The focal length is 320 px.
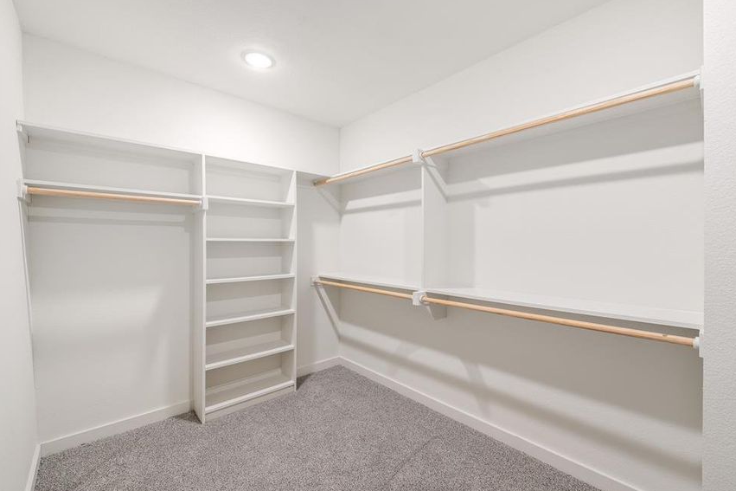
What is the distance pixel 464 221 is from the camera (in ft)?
7.11

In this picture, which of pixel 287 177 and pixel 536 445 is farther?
pixel 287 177

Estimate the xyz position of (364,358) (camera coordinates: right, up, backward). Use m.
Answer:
(-0.03, -1.07, -2.99)

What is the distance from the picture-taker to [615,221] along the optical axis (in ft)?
5.05

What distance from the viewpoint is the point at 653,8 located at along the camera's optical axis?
144 centimetres

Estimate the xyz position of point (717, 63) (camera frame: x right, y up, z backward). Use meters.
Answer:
(1.02, 0.53, -0.91)

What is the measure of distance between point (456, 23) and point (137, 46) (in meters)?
1.91

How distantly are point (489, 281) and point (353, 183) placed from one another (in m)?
1.64

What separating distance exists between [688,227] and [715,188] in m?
0.59

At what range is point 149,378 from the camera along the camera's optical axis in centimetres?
224

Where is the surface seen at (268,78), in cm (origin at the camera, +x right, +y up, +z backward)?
(-72, 121, -234)

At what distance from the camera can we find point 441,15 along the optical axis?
1.69m

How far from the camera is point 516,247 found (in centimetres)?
191

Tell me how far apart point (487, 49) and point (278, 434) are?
2778 millimetres

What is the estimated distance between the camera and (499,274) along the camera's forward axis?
6.53ft

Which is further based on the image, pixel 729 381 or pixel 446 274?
pixel 446 274

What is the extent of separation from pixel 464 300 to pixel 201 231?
6.14 ft

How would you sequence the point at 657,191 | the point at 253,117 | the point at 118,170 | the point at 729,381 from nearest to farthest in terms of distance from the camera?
1. the point at 729,381
2. the point at 657,191
3. the point at 118,170
4. the point at 253,117

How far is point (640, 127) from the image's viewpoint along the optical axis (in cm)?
147

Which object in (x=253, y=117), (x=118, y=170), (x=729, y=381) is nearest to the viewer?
(x=729, y=381)

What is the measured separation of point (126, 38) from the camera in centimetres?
191

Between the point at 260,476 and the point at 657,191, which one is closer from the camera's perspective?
the point at 657,191

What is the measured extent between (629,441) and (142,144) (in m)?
3.13
